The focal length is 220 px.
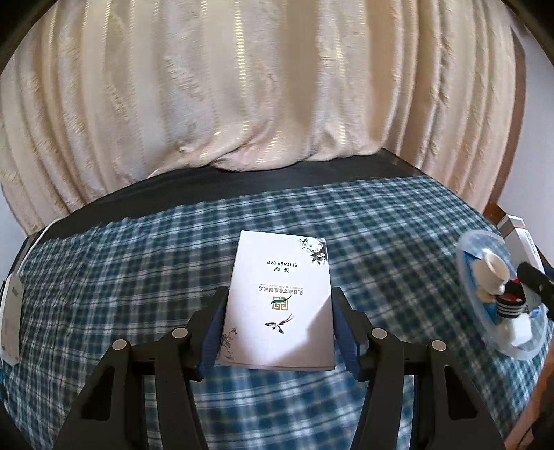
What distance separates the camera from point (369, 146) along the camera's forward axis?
0.506 meters

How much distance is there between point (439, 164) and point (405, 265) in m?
0.757

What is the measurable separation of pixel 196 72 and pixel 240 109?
0.123 m

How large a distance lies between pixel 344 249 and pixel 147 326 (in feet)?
0.812

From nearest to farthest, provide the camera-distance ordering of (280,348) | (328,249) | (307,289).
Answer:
1. (280,348)
2. (307,289)
3. (328,249)

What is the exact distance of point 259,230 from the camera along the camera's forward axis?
293 millimetres

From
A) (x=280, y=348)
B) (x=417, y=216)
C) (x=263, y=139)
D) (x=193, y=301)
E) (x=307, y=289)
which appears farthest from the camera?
(x=263, y=139)

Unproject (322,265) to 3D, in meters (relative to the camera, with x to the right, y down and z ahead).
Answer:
(0.027, 0.023, 0.123)

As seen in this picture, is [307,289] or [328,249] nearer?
[307,289]

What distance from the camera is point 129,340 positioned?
162mm

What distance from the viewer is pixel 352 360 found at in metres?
0.066

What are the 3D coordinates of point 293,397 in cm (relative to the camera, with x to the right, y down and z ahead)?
(1.3, 13.8, 13.2)

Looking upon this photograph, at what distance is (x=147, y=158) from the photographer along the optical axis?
39.4cm

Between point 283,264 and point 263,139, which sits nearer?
point 283,264

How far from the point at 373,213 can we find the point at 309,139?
19.3 centimetres

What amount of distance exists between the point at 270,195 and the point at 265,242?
244 millimetres

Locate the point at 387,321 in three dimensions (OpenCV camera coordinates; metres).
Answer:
(0.111, 0.095, 0.179)

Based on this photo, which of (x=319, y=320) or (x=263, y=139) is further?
(x=263, y=139)

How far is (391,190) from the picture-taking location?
0.381 m

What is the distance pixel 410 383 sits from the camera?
0.122 metres

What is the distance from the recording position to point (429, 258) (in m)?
0.239

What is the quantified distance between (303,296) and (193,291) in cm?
15.6

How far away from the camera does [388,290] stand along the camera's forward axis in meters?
0.208
